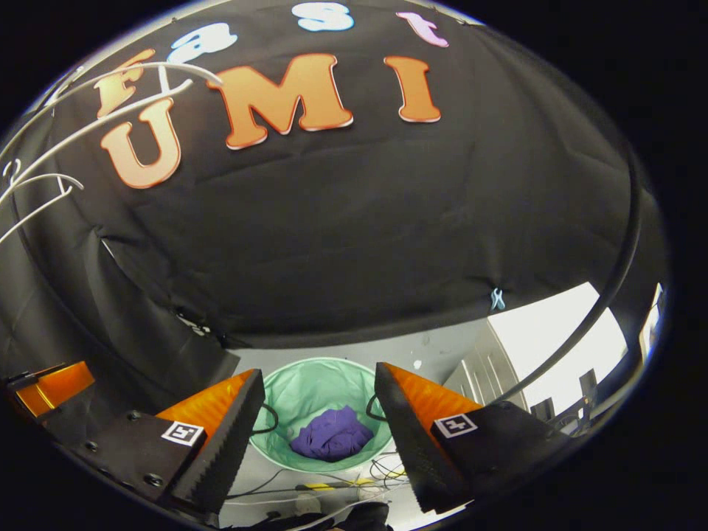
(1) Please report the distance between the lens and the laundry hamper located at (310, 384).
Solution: 0.678m.
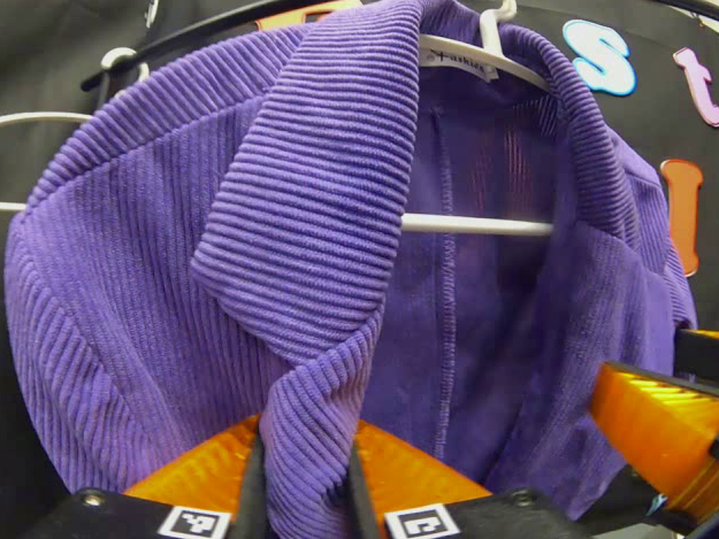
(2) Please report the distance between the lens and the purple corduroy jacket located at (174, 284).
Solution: 0.110m.
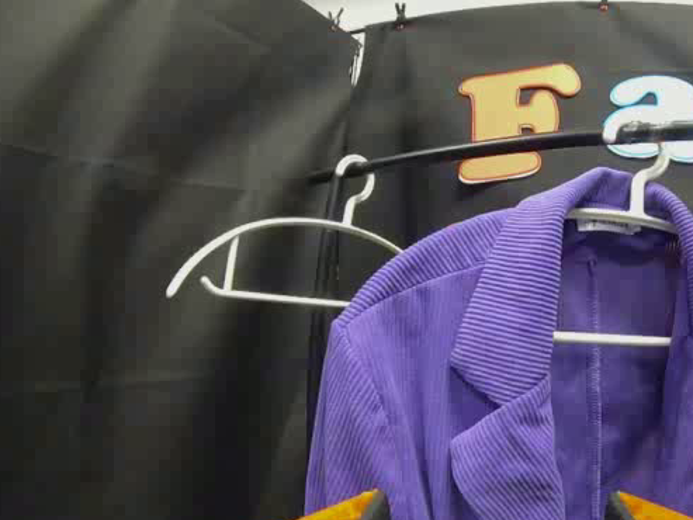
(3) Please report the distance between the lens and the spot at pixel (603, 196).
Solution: 0.281m.
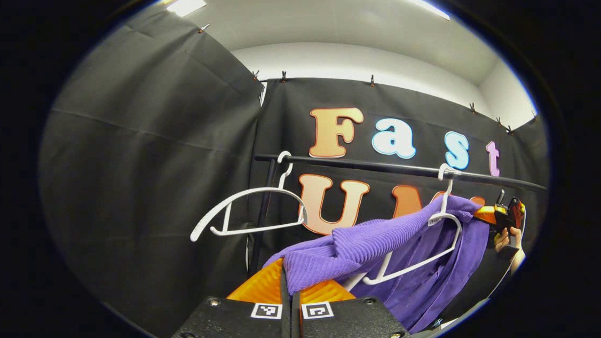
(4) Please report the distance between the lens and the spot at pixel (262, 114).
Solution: 1.098m.
